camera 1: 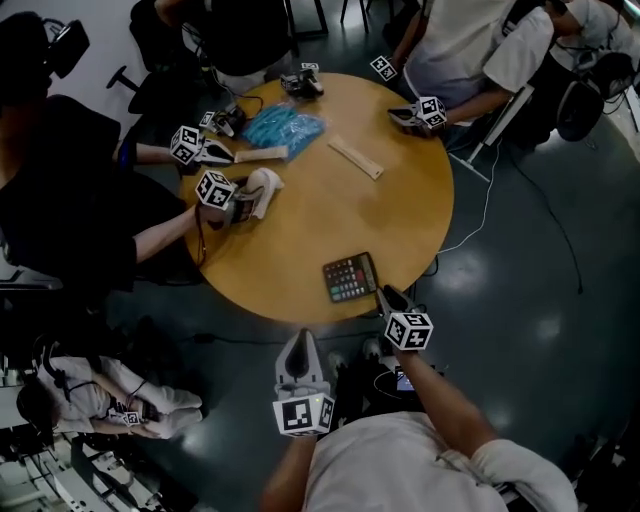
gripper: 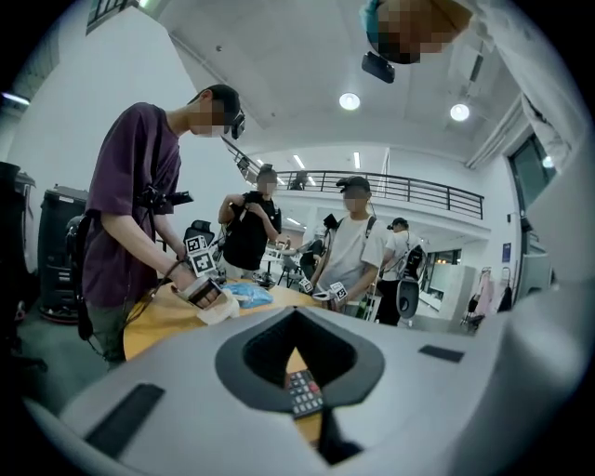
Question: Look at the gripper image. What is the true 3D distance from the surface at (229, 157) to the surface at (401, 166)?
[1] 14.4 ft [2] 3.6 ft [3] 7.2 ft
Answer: [1]

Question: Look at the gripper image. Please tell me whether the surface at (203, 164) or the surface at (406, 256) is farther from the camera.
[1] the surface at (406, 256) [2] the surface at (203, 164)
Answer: [2]

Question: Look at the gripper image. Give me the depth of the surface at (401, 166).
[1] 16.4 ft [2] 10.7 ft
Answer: [2]

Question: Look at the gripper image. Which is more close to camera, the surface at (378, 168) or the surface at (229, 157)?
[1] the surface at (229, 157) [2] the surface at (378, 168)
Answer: [1]

